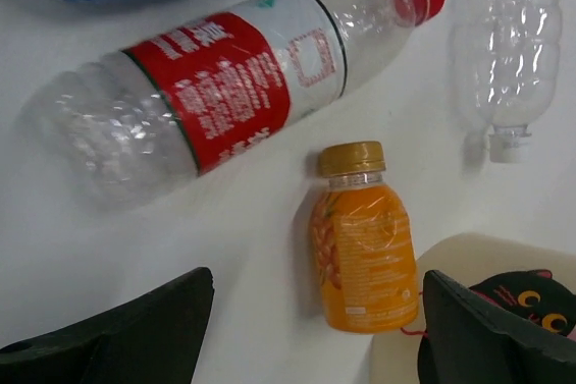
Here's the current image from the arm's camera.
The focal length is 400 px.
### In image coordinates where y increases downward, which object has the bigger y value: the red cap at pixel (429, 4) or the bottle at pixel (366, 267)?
the bottle

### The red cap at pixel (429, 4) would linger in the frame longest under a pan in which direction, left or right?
right

